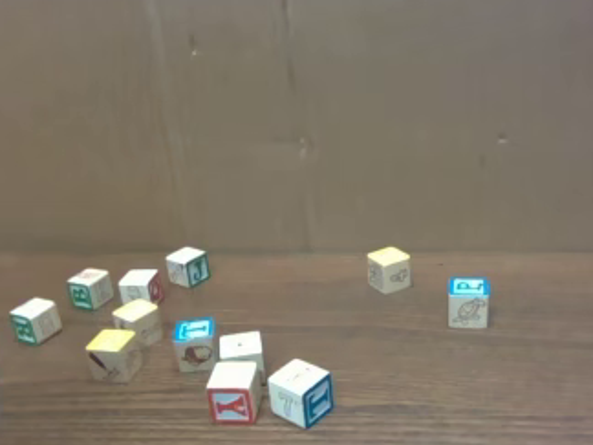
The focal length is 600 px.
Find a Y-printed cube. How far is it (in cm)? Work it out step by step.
Position in the image: (301, 379)
Edge pixels: (269, 380), (331, 406)
Size in pixels = sqrt((331 - 269)^2 + (406 - 380)^2) = 67 px
Real size ≈ 4.5 cm
Depth = focal length * real size / size in pixels = 600 * 4.5 / 67 = 40.3 cm
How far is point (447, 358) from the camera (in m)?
0.440
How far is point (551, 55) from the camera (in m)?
0.508
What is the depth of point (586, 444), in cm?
34.4
